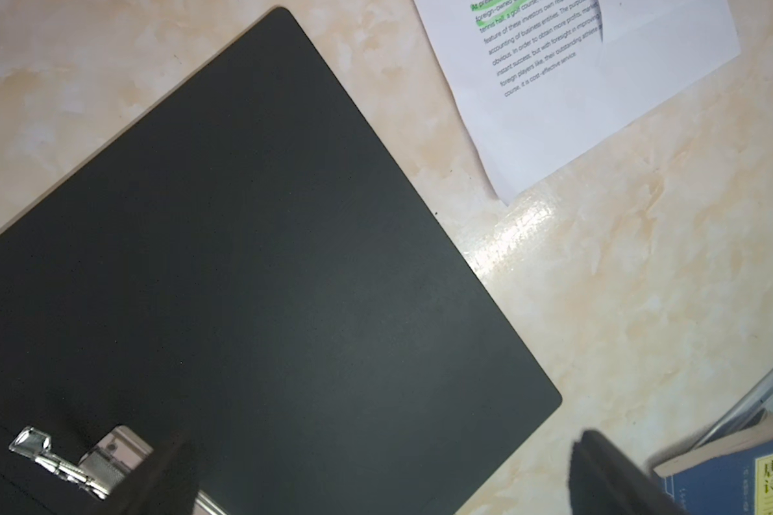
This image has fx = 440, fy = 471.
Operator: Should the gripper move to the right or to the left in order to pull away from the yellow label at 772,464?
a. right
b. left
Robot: b
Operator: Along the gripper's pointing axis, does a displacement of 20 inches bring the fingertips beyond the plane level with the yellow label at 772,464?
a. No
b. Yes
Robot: b
